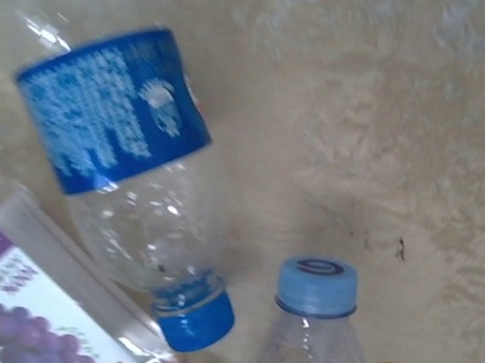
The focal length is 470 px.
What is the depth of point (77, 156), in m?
0.146
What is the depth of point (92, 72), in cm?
13.8
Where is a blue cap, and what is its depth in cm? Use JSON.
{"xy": [318, 288], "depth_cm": 17.5}
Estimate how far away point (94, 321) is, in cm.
17.0
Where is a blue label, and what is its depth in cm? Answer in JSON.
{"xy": [116, 114], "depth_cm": 14.1}
